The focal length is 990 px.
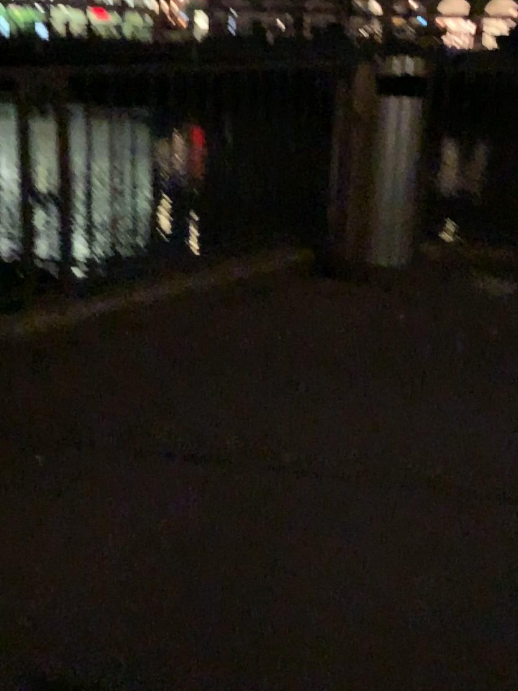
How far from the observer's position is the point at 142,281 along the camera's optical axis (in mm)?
4685

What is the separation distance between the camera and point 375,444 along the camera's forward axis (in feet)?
10.7

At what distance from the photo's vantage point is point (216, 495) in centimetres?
289

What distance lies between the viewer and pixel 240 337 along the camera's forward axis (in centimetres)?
430

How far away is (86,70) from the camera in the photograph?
13.3ft

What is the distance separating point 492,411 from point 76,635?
71.9 inches

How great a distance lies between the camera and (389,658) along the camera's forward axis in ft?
7.26

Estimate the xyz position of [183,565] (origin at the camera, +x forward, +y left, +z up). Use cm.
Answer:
(255, 19, -55)

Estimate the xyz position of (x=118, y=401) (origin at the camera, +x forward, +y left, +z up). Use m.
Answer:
(3.61, 0.51, -0.20)

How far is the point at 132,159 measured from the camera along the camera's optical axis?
4403mm

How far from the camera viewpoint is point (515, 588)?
246cm

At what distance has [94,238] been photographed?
171 inches

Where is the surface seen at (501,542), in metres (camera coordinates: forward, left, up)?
(2.67, -0.64, -0.51)
